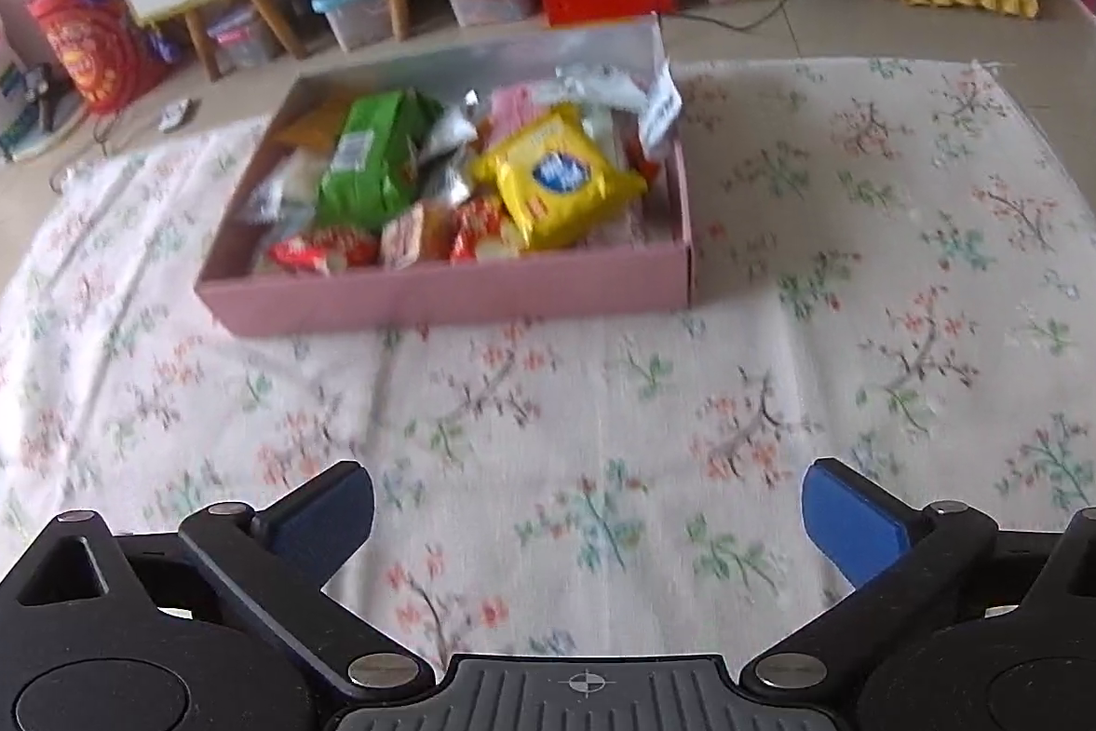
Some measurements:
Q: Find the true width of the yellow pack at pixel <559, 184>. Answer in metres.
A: 0.052 m
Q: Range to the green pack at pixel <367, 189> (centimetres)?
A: 35.3 cm
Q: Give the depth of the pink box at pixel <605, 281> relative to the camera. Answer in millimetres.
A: 309 mm
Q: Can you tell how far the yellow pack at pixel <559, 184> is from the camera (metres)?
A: 0.320 m
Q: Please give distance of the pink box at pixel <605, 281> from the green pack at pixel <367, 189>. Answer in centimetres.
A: 14.2 cm
